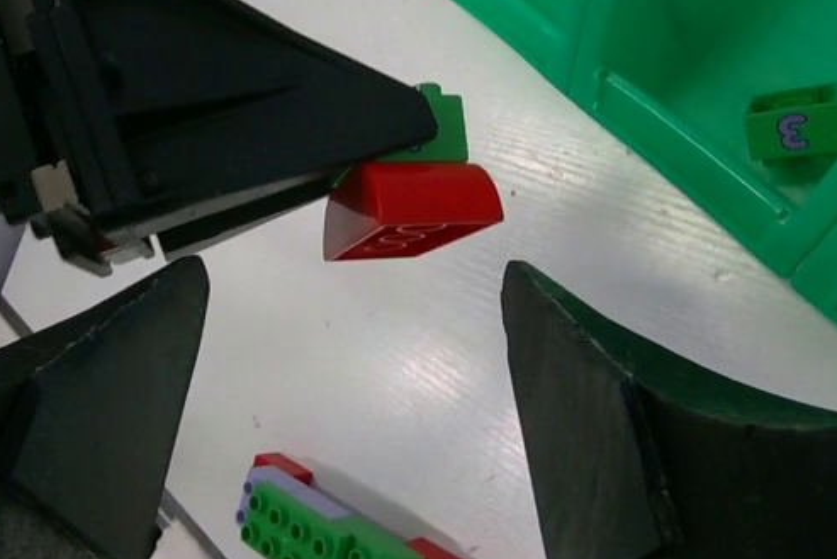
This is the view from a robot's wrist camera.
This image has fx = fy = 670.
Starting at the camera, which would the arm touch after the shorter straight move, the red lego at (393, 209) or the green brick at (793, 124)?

the red lego

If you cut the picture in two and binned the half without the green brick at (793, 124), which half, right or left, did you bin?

left

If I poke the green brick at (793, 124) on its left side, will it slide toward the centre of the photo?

no

